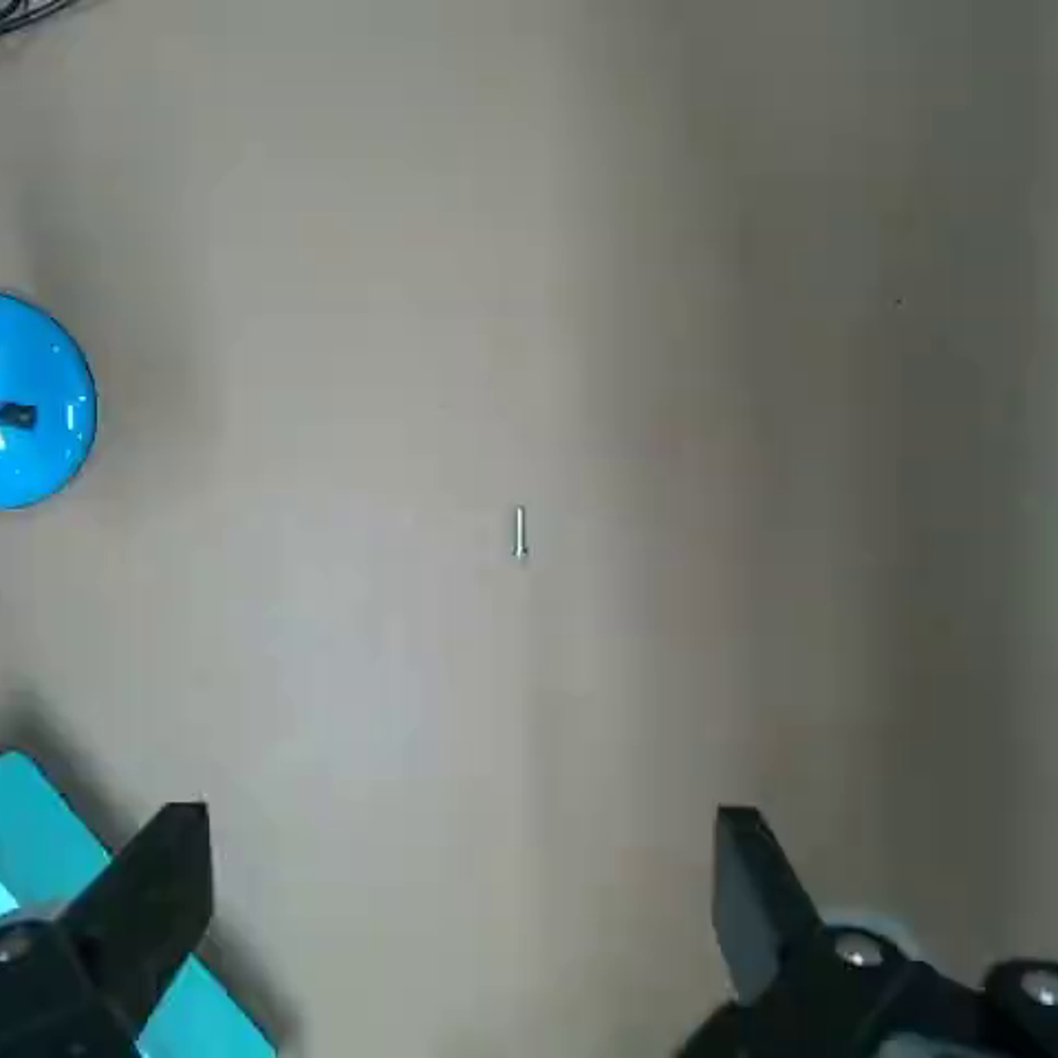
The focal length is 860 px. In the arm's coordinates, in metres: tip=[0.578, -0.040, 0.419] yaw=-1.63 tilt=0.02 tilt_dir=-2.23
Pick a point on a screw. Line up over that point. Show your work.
Screw: pixel (521, 534)
Going straight down, the gripper lands at: (503, 531)
Gap right in the image ≈ 0.012 m
Gap up in the image ≈ -0.001 m
Image right, in the arm's axes = (cos(yaw), sin(yaw)) = (cos(-1.63), sin(-1.63)) = (-0.059, -0.998)
Image up, in the arm's axes = (-sin(yaw), cos(yaw)) = (0.998, -0.059)
Move = gap right × image right + gap up × image up = 0.012 × (-0.059, -0.998) + (-0.001) × (0.998, -0.059) = (-0.002, -0.012) m
New position = tip + move = (0.578, -0.040) + (-0.002, -0.012) = (0.576, -0.052) m
Length of the move = √((-0.002)² + (-0.012)²) = 0.012 m
Lined up to begin with (within 0.02 m)? 0.012 < 0.02, so yes
